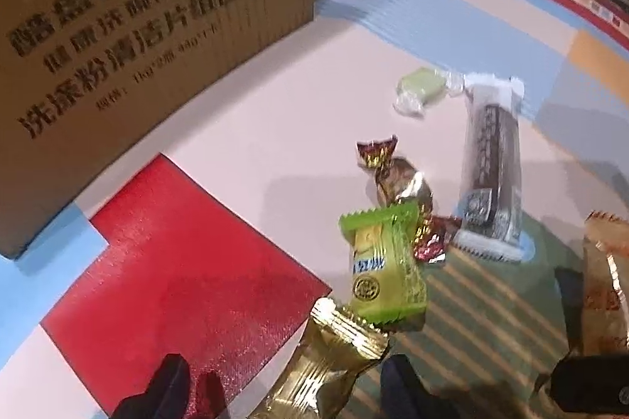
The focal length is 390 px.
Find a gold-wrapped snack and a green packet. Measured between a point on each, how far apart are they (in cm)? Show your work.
Gold-wrapped snack: at (314, 389), depth ≈ 12.4 cm
Green packet: at (383, 270), depth ≈ 12.8 cm
Offset in the image plane ≈ 4.6 cm
Depth offset = 12.8 − 12.4 = 0.4 cm
Total distance = √(offset in the image plane² + depth offset²) = √(4.6² + 0.4²) = 4.6 cm
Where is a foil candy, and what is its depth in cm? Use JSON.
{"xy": [405, 188], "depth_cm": 13.6}
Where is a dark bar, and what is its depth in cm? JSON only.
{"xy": [489, 175], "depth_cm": 13.9}
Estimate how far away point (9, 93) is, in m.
0.11
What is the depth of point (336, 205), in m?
0.16
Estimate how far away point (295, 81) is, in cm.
18.7
